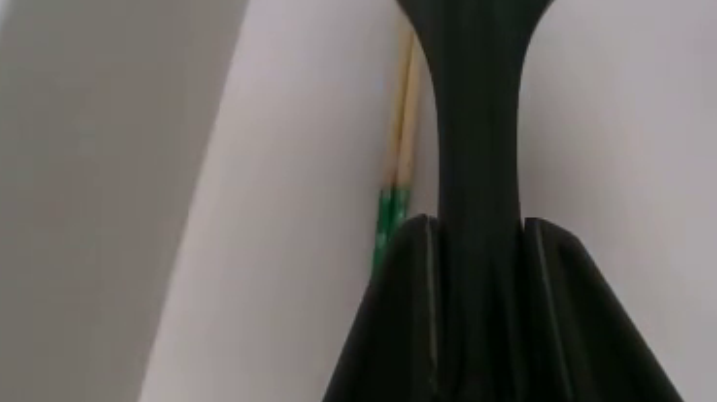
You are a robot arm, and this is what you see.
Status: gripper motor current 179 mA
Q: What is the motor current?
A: The gripper motor current is 179 mA.
Q: How far is the surface at (589, 84) from me, looking through this camera? A rough figure will do.
A: approx. 31 cm
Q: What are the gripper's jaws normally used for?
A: They are normally used for grasping and holding objects.
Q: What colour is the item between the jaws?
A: The item between the jaws is black.
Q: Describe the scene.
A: A dark gripper holds a black item with a narrow handle that widens toward the top of the view. Behind it, two thin sticks with light wooden and green sections, which look like chopsticks, lie on a plain white surface. A grey area fills the left side.
Q: How far into the scene is the utensil at pixel (395, 160), counting from the camera? A rough figure will do.
A: approx. 32 cm
